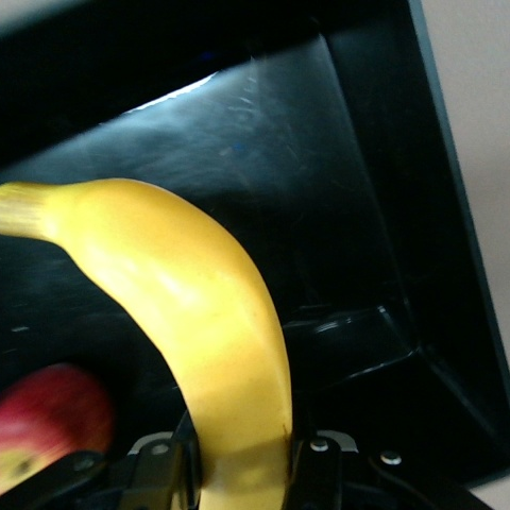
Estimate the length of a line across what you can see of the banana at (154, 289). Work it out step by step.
True size: about 10.8 cm
Endpoints: (74, 184), (286, 463)
Size in the image = sqrt((286 - 74)^2 + (463 - 184)^2) = 350 px
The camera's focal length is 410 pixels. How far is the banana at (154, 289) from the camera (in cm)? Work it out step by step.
Distance from the camera = focal length * true size / size in the image = 410 * 10.8 / 350 = 12.7 cm
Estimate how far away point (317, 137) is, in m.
0.238
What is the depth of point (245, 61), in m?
0.223
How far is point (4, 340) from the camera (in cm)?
26.0
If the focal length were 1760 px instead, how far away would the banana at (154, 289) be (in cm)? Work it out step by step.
Distance from the camera = focal length * true size / size in the image = 1760 * 10.8 / 350 = 54.3 cm
